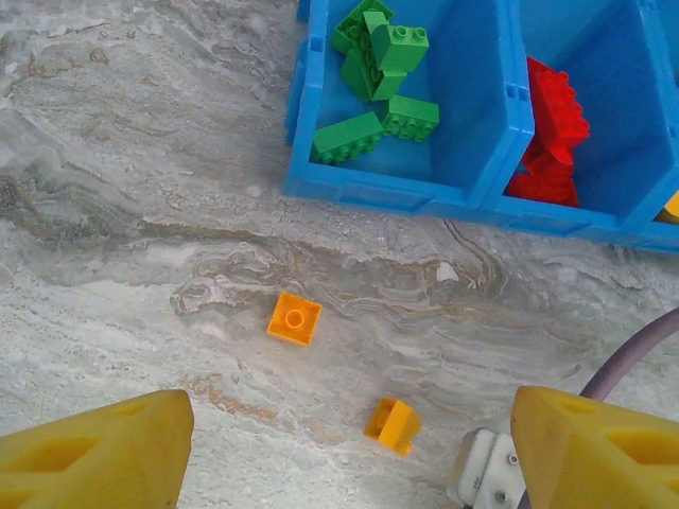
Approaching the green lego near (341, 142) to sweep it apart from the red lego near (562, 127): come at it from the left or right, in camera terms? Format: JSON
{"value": "right"}

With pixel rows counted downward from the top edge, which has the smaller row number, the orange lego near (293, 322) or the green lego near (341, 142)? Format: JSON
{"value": "the green lego"}

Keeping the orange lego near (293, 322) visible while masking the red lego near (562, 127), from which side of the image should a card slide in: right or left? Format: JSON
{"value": "right"}

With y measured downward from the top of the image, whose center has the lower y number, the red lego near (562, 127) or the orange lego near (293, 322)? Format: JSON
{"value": "the red lego"}

